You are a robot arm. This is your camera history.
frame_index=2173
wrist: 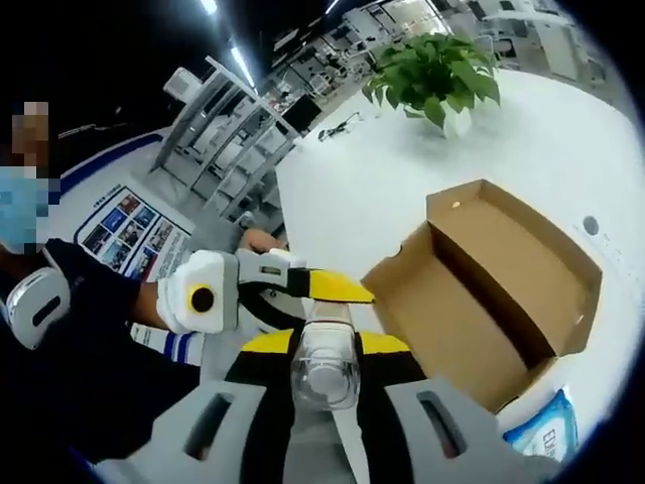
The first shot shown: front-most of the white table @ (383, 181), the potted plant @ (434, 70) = the potted plant
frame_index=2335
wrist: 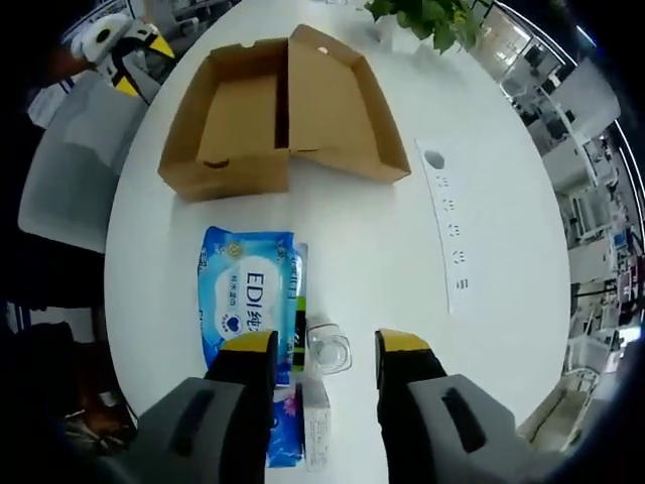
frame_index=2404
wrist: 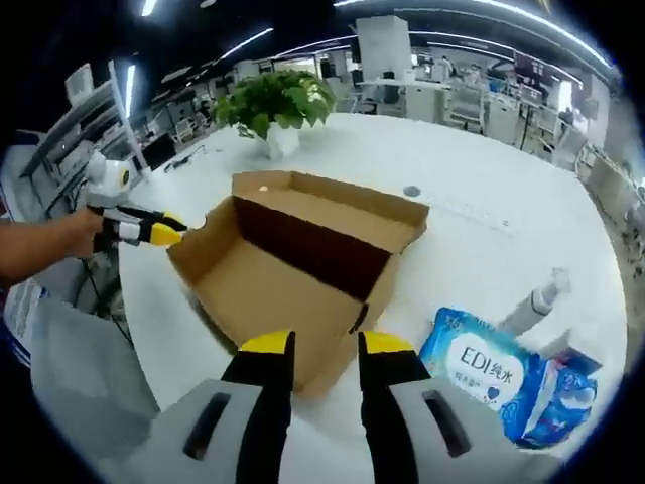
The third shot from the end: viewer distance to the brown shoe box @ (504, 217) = 275 millimetres
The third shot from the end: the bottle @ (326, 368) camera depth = 70 millimetres
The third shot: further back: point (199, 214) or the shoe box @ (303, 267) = point (199, 214)
